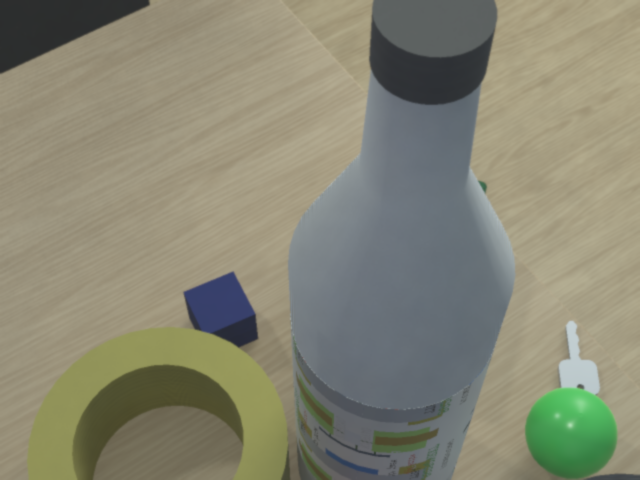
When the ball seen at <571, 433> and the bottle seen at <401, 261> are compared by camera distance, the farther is the ball.
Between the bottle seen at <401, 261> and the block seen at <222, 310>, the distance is 9 in.
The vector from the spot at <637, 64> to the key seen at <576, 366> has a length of 51 in.
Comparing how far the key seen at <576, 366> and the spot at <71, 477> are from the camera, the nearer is the spot at <71, 477>.
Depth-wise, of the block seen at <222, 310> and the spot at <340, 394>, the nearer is the spot at <340, 394>.
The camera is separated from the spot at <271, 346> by 21 in.
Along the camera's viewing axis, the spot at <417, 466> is 16 in out.
